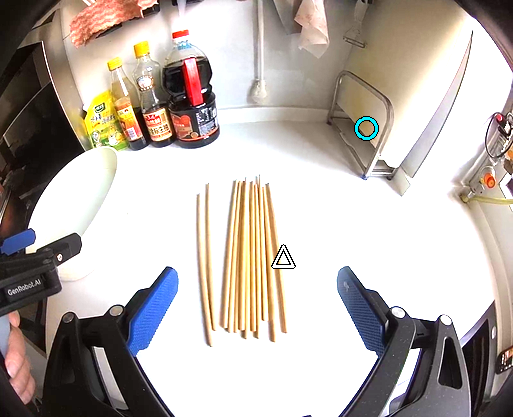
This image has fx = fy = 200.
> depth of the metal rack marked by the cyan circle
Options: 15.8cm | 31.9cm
31.9cm
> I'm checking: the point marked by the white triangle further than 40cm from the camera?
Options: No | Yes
No
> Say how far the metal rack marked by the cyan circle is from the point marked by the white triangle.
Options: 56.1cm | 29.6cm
29.6cm
